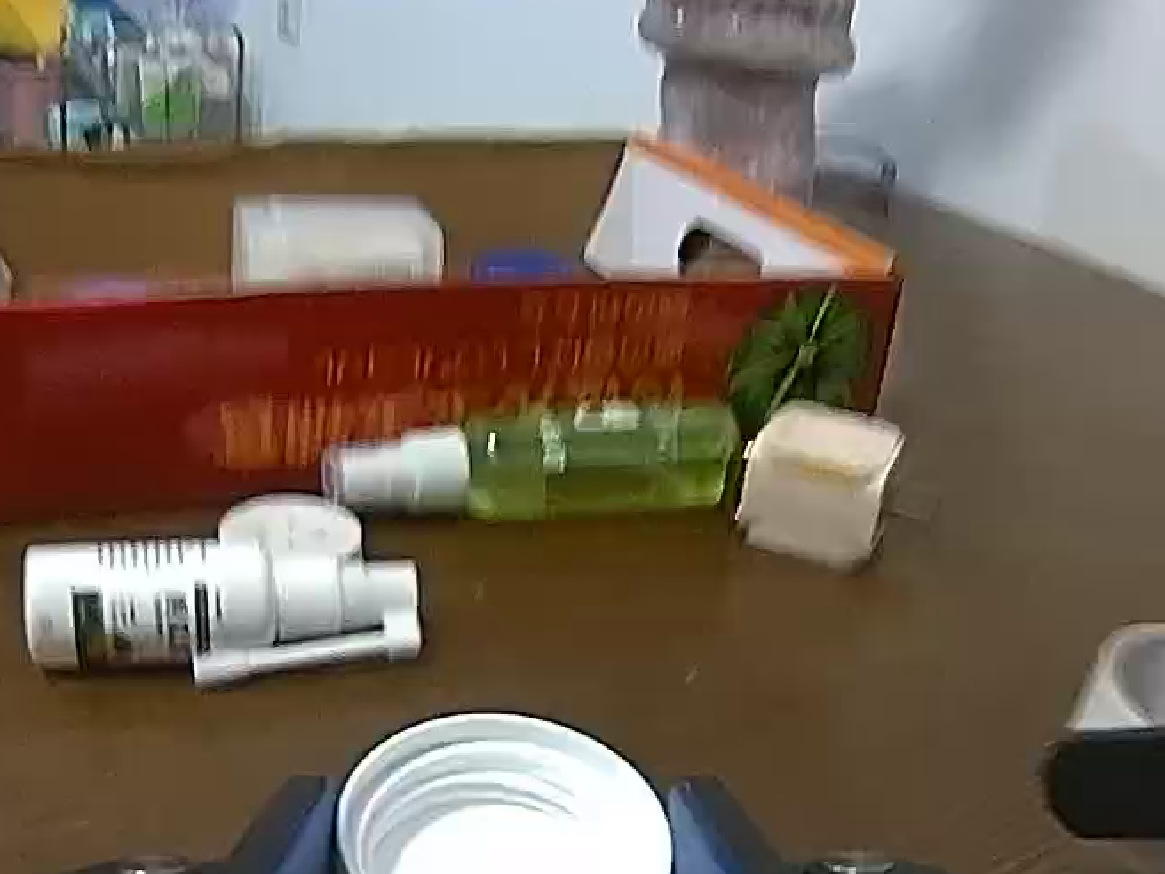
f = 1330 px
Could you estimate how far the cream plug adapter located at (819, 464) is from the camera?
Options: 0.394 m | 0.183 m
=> 0.394 m
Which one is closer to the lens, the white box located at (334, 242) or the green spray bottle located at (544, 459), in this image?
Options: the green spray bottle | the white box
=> the green spray bottle
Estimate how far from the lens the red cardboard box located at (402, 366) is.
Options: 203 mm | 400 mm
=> 400 mm
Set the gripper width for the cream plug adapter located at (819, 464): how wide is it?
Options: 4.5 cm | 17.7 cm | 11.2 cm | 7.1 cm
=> 4.5 cm
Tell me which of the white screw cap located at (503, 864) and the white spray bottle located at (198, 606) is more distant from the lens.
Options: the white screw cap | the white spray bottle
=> the white spray bottle
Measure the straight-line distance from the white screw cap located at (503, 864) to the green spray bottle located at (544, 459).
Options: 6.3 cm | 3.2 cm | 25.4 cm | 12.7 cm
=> 25.4 cm
